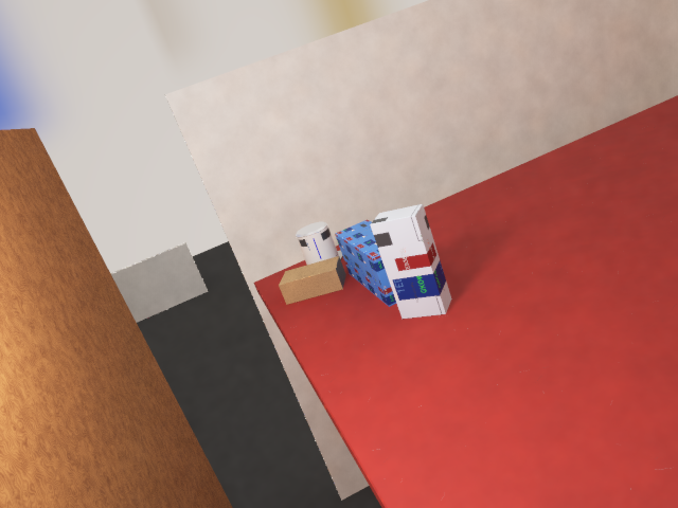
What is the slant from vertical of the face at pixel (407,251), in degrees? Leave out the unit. 0
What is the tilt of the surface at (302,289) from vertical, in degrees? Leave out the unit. 0
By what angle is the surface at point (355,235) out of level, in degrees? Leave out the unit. 0
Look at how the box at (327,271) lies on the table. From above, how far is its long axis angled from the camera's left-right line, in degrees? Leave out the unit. 6
